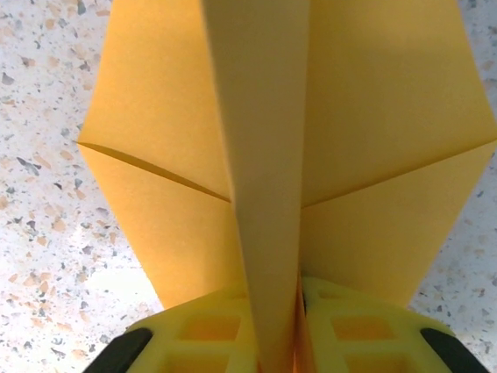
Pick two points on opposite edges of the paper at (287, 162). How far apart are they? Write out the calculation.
True size ≈ 9.9 cm
Endpoints: (88, 162), (485, 162)
Size in the image = 485 - 88 = 397 px
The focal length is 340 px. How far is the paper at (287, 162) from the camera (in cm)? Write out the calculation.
Distance = focal length * true size / size in the image = 340 * 9.9 / 397 = 8.5 cm
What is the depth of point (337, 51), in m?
0.08
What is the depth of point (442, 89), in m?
0.08
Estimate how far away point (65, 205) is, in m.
0.09
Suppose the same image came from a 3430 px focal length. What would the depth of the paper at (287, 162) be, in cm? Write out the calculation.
Distance = focal length * true size / size in the image = 3430 * 9.9 / 397 = 85.5 cm
